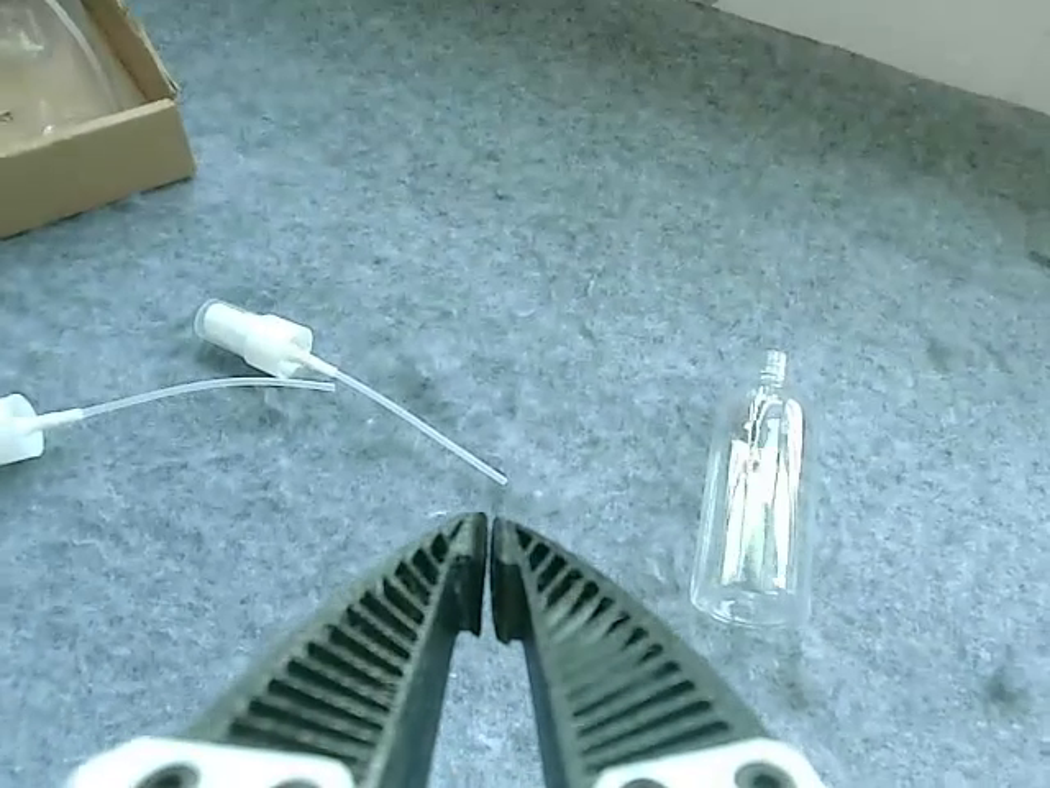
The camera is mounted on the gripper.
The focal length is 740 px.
If a pointer landed on the thin tube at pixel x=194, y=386 when it was meant for the bottle at pixel x=752, y=562, which direction would correct it, left or right?
=> right
Pushing the bottle at pixel x=752, y=562 over toward the thin tube: right or left, camera view?
=> left
Counting pixel rows from the top of the image, which of the thin tube or the bottle at pixel x=752, y=562 has the higher row index?
=> the bottle
